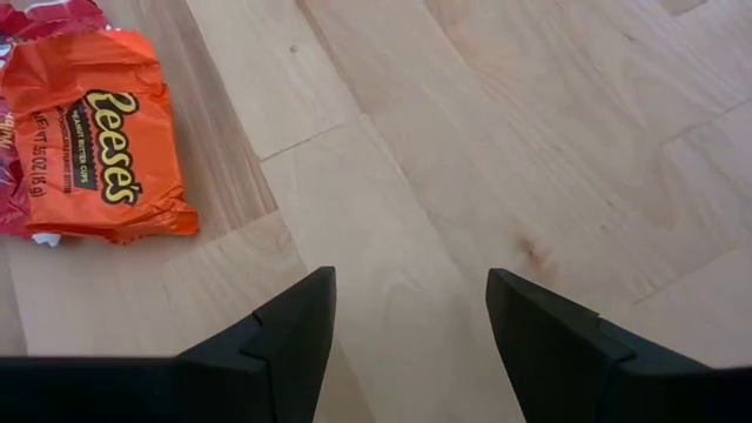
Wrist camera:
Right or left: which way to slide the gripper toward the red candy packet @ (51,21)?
left

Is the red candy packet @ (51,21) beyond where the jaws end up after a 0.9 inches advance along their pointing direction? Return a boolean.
True

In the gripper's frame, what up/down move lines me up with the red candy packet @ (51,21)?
Up 2.9 inches

